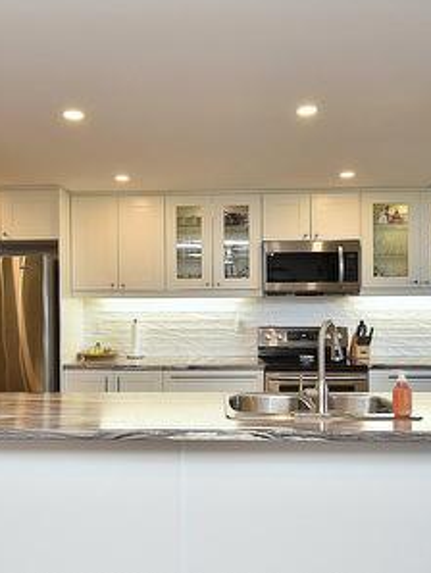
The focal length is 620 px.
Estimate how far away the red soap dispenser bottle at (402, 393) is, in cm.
243.6
